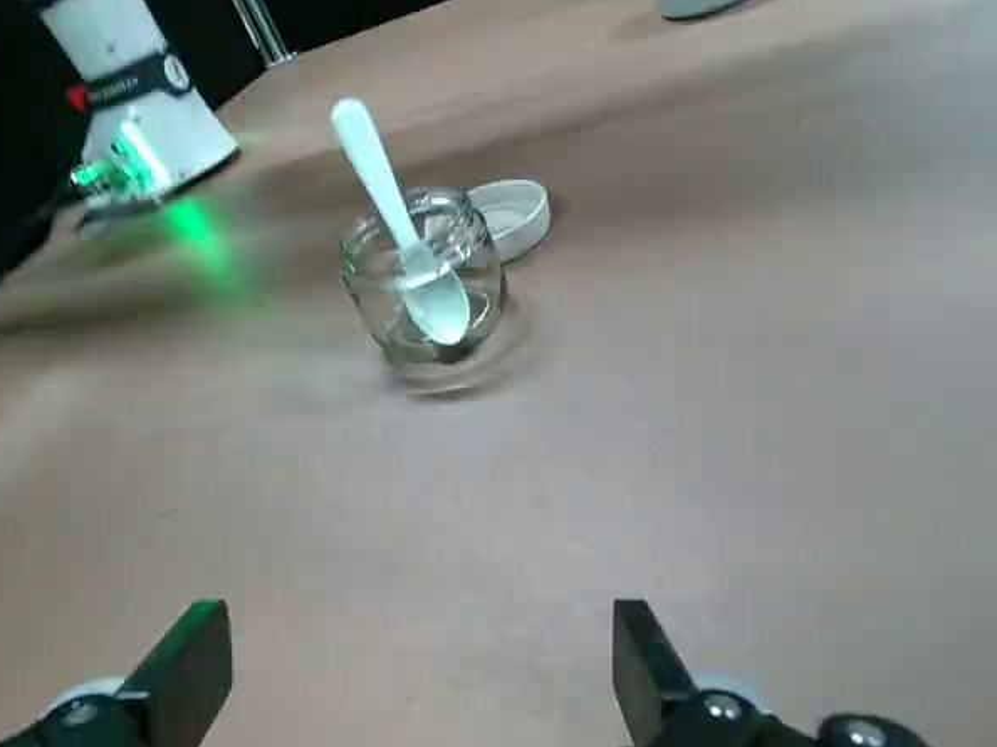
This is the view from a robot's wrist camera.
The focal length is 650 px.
From the hand's current position, the pale mint-green plastic spoon near [396, 222] is to the left.
From the wrist cam's viewpoint, getting the tool on the pale mint-green plastic spoon near [396, 222] means going up.
For the fingertips to be even with the pale mint-green plastic spoon near [396, 222], the arm must advance 19.0 cm.
